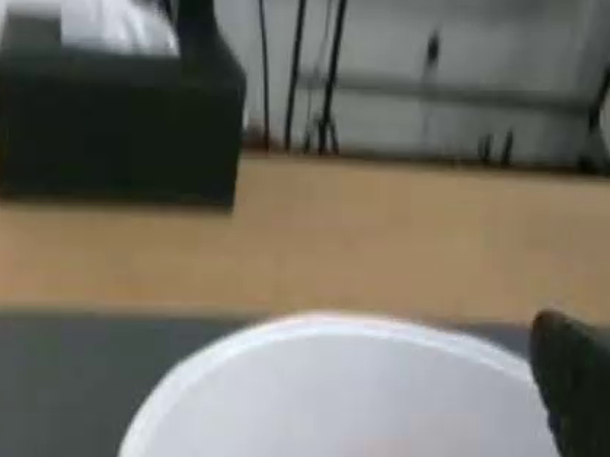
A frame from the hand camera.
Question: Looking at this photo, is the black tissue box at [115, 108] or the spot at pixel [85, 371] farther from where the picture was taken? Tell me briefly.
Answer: The black tissue box at [115, 108] is further.

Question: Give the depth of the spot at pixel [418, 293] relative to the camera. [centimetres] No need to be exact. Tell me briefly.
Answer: Roughly 58 cm.

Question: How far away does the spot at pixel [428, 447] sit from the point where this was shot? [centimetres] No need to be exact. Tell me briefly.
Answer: 32 cm.

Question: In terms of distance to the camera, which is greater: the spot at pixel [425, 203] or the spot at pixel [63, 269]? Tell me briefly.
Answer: The more distant is the spot at pixel [425, 203].

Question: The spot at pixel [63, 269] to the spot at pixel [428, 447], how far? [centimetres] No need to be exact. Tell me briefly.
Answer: About 30 cm, straight-line.

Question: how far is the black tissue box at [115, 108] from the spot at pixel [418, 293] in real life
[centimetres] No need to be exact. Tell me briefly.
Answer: Straight line: 27 cm.

